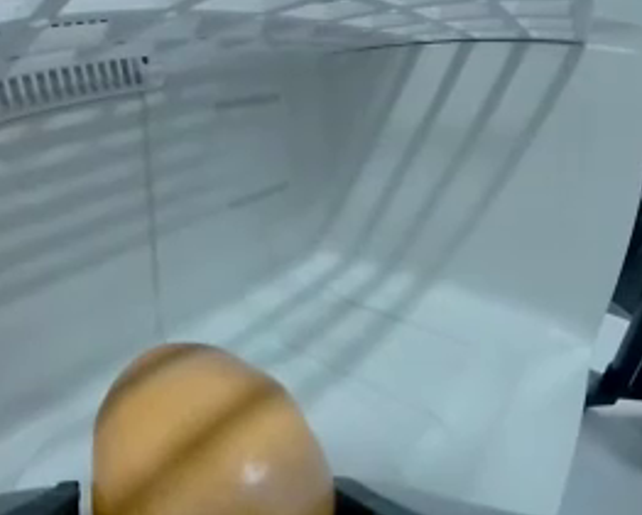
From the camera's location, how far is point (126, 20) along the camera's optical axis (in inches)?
3.37

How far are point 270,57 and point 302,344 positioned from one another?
0.575 ft

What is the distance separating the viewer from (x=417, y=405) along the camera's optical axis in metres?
0.18

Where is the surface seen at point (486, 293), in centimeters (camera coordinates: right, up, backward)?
(11.2, -2.2, -25.4)

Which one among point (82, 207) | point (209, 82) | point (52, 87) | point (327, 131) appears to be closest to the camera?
point (52, 87)

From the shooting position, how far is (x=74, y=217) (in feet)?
0.46

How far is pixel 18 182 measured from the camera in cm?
11.6

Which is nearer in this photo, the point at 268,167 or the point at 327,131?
the point at 268,167

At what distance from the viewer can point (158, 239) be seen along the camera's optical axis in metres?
0.18

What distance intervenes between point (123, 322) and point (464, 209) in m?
0.22

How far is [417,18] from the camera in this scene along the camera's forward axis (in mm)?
151

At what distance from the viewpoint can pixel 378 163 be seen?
26.3 cm

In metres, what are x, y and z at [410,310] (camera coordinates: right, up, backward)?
(0.059, -0.034, -0.247)

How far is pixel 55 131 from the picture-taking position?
0.410ft

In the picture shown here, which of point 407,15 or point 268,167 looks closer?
point 407,15

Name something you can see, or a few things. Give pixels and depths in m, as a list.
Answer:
- orange-brown food (211, 494): 0.062 m

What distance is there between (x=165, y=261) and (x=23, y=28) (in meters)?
0.14

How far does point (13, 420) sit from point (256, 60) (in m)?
0.24
